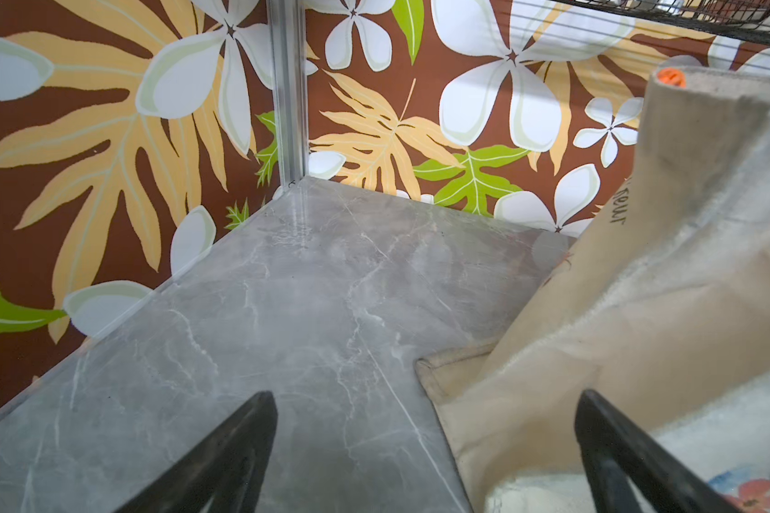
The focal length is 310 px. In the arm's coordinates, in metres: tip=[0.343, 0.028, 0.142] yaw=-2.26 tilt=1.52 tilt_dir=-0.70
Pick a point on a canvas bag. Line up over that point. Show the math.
Canvas bag: at (724, 176)
Where the gripper would land: below the picture
Error right in the picture ≈ 0.073 m
Error up in the picture ≈ 0.025 m
Picture right, in the arm's axes = (cos(yaw), sin(yaw)) = (cos(-2.26), sin(-2.26)) = (-0.636, -0.772)
Picture up, in the arm's axes = (-sin(yaw), cos(yaw)) = (0.772, -0.636)
Move = error right × picture right + error up × picture up = 0.073 × (-0.636, -0.772) + 0.025 × (0.772, -0.636) = (-0.027, -0.072) m
Target = tip + move = (0.343, 0.028) + (-0.027, -0.072) = (0.316, -0.044) m
Distance to move = √((-0.027)² + (-0.072)²) = 0.077 m
Lined up to begin with (within 0.02 m)? 0.077 ≥ 0.02, so no
